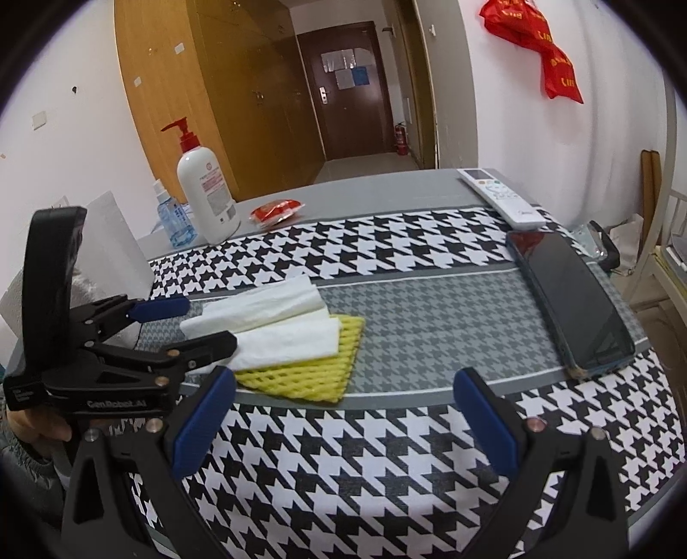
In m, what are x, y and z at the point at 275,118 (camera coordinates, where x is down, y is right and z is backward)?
(-1.460, -0.578, -1.804)

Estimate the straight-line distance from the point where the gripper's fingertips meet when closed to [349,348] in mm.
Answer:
37

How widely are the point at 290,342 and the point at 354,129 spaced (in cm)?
380.0

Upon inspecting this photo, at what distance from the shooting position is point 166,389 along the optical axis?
0.099 meters

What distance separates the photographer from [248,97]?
1.359 metres

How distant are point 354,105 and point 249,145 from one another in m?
2.311

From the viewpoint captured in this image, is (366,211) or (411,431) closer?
(411,431)

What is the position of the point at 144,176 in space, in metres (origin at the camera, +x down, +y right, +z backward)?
(-0.725, -1.248, -1.170)

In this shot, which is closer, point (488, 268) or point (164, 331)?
point (488, 268)

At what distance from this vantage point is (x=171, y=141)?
1108 millimetres

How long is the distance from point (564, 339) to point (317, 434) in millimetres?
172

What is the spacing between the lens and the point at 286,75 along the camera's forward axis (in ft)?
6.600

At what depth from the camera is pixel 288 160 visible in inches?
82.98

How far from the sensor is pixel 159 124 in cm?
102.1

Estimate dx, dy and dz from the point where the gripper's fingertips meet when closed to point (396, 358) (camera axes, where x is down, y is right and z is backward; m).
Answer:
(0.007, 0.033, -0.038)

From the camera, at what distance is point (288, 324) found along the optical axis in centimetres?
17.8

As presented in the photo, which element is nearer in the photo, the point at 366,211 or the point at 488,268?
the point at 488,268

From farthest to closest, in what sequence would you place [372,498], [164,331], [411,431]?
[164,331]
[411,431]
[372,498]

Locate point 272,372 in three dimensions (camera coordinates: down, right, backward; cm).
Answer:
(5.2, -4.6, -16.3)

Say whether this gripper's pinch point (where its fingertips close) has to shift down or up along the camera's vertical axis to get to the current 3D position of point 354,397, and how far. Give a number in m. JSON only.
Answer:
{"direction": "down", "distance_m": 0.028}

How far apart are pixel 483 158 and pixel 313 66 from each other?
10.030 ft

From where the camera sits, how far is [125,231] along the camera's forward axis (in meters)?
0.267

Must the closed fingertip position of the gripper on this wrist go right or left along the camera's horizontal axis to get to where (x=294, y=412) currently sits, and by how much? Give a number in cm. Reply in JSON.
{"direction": "left", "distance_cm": 3.2}

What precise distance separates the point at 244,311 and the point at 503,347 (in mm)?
187

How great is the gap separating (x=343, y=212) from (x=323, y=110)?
360.4cm

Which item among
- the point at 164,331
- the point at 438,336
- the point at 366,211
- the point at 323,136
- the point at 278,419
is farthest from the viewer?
the point at 323,136

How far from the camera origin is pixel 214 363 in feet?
0.548
